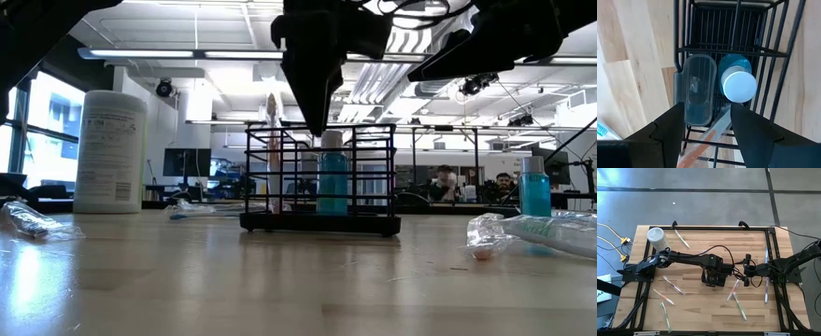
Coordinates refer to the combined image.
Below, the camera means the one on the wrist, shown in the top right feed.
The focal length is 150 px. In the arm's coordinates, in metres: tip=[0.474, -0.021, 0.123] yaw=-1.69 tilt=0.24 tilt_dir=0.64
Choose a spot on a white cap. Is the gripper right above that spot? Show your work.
White cap: at (738, 85)
Going straight down, the gripper lands at: (711, 106)
Offset right in the picture: about 0.019 m
Offset up in the picture: about 0.020 m
Picture right, in the arm's axes = (cos(yaw), sin(yaw)) = (cos(-1.69), sin(-1.69)) = (-0.119, -0.993)
Picture up, in the arm's axes = (-sin(yaw), cos(yaw)) = (0.993, -0.119)
Move = offset right * picture right + offset up * picture up = 0.019 * (-0.119, -0.993) + 0.020 * (0.993, -0.119) = (0.018, -0.021) m
Target = tip + move = (0.474, -0.021) + (0.018, -0.021) = (0.492, -0.042) m
Length of the move = sqrt(0.018^2 + (-0.021)^2) = 0.028 m
Lined up (within 0.02 m)? 0.028 >= 0.02, so no
